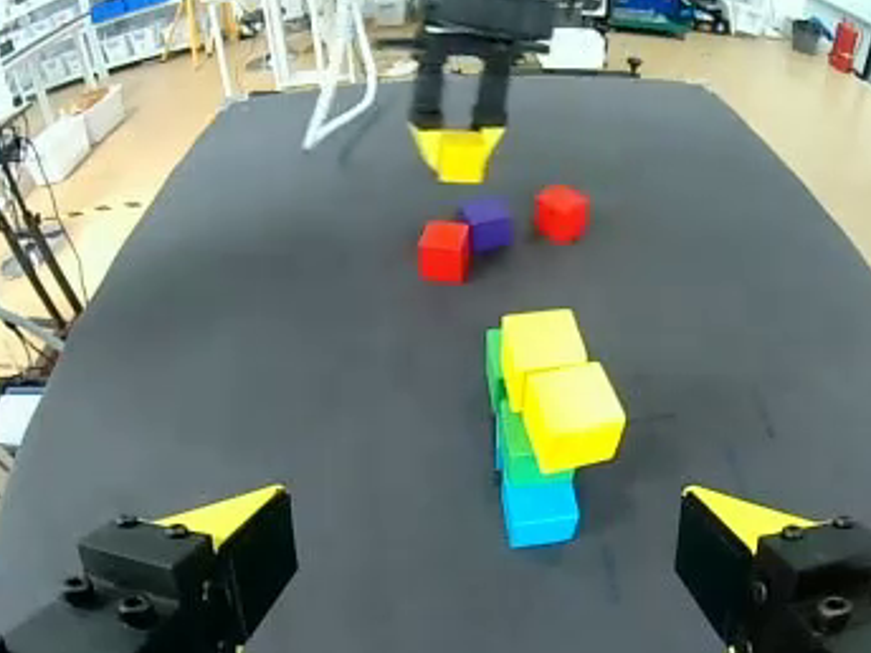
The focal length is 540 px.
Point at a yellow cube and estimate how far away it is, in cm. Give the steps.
Pixel: (576, 416)
Edge pixels: (563, 369), (585, 465)
Apparent size = √((585 - 563)² + (465 - 369)²) = 98 px
True size ≈ 3.8 cm
Depth = focal length · true size / apparent size = 540 · 3.8 / 98 = 20.9 cm
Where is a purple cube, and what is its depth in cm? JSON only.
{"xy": [492, 223], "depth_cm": 38.4}
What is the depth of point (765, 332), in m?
0.341
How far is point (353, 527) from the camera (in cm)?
24.3
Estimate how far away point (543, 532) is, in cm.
23.0
